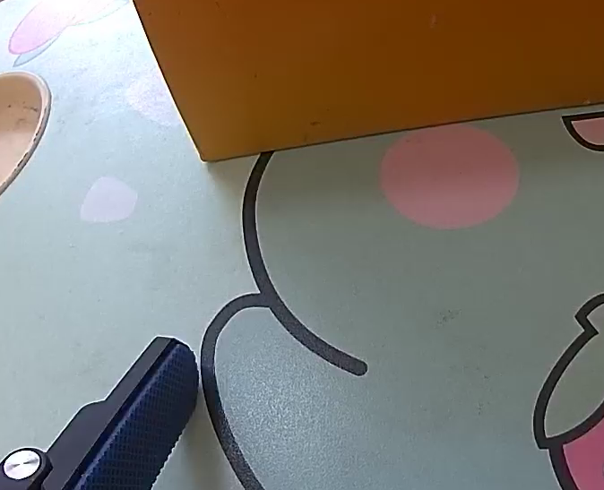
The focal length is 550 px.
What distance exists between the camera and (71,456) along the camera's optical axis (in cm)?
8.0

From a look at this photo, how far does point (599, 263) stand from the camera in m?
0.12

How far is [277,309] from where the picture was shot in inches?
5.05

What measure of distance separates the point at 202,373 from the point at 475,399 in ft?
0.20

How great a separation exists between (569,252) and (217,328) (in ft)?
0.28

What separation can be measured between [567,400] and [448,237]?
4.8cm

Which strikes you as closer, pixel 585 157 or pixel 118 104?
pixel 585 157

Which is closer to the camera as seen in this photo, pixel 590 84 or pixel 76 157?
pixel 590 84

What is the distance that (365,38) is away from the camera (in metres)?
0.12

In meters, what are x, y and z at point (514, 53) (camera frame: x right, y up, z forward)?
(0.052, 0.048, 0.123)

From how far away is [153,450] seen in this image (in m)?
0.10

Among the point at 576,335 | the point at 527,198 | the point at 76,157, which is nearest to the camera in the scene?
the point at 576,335

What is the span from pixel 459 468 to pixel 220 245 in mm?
78

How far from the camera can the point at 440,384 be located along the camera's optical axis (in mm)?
112

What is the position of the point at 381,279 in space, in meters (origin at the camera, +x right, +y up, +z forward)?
(0.018, -0.008, 0.128)

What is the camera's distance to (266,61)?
0.12 m

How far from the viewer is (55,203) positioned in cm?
16.0

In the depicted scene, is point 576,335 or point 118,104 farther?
point 118,104

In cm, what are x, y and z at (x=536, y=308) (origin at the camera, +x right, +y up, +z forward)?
(5.2, -1.5, 11.6)

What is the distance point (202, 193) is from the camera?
0.15 meters

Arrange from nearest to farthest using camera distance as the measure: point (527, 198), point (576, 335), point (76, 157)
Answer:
point (576, 335)
point (527, 198)
point (76, 157)

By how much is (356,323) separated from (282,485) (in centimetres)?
4.0

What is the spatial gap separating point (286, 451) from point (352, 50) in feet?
0.29
